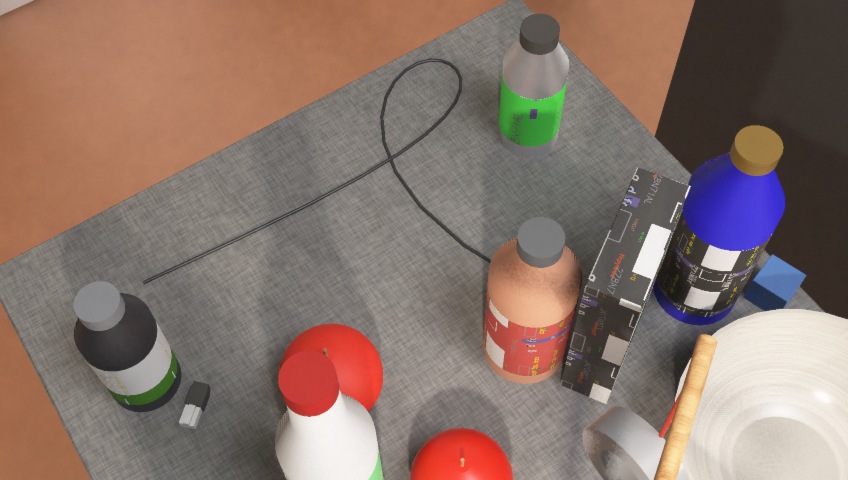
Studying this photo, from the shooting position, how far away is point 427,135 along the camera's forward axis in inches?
35.07

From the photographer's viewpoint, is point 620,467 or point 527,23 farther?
point 527,23

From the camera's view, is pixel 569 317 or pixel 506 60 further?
pixel 506 60

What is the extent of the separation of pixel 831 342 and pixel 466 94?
37.1 cm

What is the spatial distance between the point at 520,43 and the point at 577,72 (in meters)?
0.15

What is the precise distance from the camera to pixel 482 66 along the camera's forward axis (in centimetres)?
92.9

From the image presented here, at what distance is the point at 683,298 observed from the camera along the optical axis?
2.521 feet

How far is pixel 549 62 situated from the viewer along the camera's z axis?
78.9 cm

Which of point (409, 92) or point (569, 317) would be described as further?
point (409, 92)

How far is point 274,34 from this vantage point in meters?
2.10

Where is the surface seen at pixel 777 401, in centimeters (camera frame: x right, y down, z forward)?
(25.9, 11.9, 75.4)

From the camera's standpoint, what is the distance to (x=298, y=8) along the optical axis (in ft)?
7.01

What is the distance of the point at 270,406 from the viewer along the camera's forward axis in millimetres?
767

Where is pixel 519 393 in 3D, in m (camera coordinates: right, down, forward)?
(0.071, 0.115, 0.768)

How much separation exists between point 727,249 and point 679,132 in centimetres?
71.7

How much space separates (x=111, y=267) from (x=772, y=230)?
50.6cm

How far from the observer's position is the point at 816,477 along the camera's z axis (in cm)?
72.8
